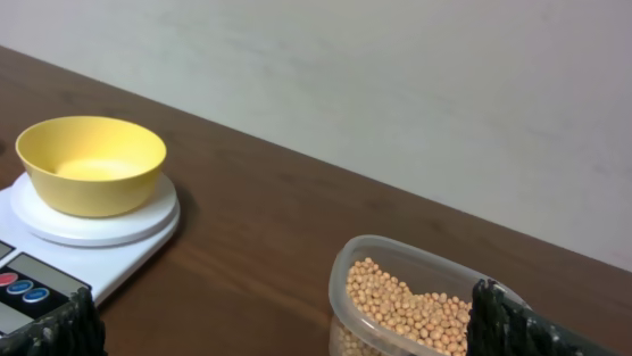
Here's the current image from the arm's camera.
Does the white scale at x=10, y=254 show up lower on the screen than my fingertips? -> no
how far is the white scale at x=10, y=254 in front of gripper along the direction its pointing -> 163 millimeters
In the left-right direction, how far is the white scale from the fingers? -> 207 millimeters left
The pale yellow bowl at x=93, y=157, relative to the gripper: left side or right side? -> left
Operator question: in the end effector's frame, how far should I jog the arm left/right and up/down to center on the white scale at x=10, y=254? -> 207 millimeters left, 86 millimeters down
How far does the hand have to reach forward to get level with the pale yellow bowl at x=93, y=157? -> 267 millimeters
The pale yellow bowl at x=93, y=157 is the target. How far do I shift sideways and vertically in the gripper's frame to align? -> 181 millimeters left, 43 millimeters down
